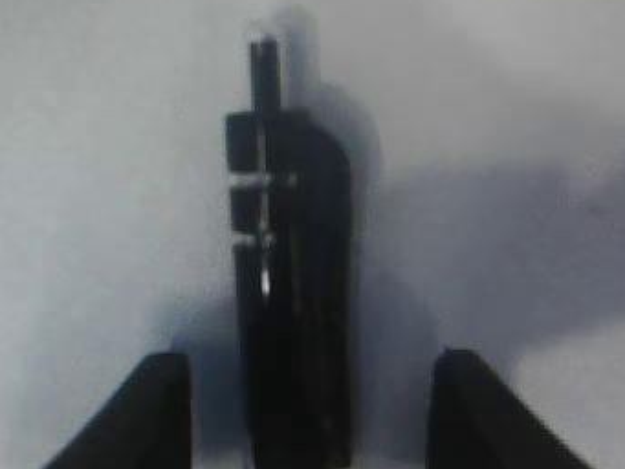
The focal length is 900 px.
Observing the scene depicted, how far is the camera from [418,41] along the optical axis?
0.12 metres

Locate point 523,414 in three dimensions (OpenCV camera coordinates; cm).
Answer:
(2.3, 2.0, 10.1)

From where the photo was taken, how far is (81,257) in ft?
0.41

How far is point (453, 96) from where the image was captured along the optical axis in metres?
0.12

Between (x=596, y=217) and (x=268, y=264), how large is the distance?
0.146 ft

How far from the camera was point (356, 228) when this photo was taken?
12.3 centimetres

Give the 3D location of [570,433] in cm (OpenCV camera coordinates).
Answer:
(3.5, 2.7, 12.7)

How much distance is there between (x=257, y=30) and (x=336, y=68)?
0.038ft

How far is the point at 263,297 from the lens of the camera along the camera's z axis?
11.5cm

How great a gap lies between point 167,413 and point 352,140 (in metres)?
0.04

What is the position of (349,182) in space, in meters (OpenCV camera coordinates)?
(0.005, -0.007, 0.121)

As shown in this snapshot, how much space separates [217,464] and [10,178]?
4.9 cm

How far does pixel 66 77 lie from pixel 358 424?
0.06m

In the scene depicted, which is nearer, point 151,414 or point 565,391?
point 151,414

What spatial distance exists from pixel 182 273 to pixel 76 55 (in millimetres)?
33

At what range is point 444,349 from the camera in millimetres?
125

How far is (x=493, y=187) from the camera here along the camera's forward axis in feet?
0.40

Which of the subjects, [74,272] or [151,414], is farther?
[74,272]

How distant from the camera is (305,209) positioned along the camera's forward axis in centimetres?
11.6

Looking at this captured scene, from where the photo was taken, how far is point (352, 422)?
127mm
